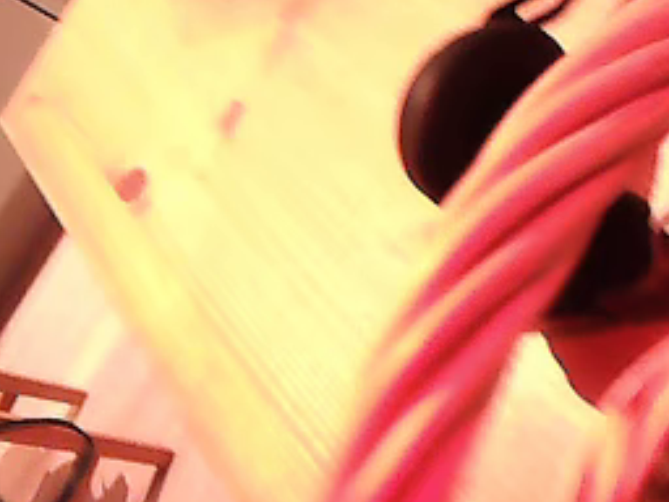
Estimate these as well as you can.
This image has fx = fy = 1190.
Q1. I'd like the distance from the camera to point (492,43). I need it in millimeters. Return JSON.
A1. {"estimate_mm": 449}

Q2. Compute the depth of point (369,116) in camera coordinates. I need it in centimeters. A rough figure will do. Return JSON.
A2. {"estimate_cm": 57}

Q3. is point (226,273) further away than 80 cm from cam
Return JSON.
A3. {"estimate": false}

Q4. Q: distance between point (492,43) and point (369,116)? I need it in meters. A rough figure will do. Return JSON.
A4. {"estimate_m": 0.13}

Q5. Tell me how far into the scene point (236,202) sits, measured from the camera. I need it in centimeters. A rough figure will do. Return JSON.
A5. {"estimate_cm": 62}

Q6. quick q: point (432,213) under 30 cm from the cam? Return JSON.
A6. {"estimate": false}

